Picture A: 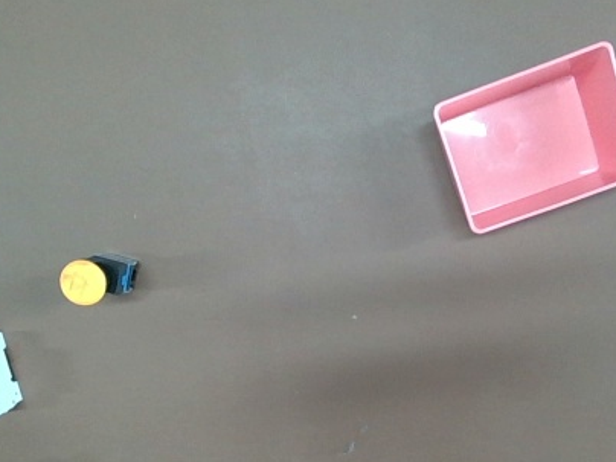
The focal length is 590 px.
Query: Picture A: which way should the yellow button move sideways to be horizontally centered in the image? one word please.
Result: right
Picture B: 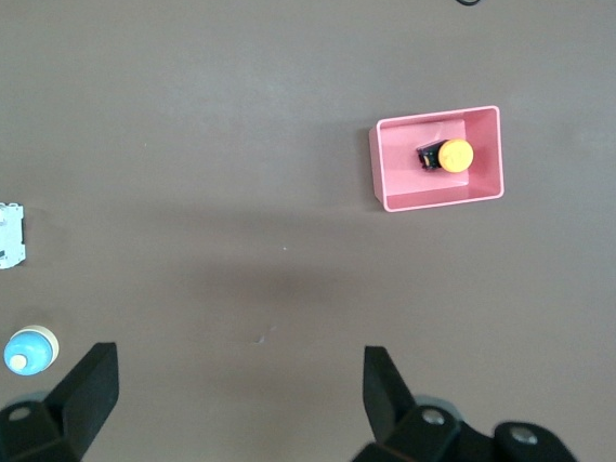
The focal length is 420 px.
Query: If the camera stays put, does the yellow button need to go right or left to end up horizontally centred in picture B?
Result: left
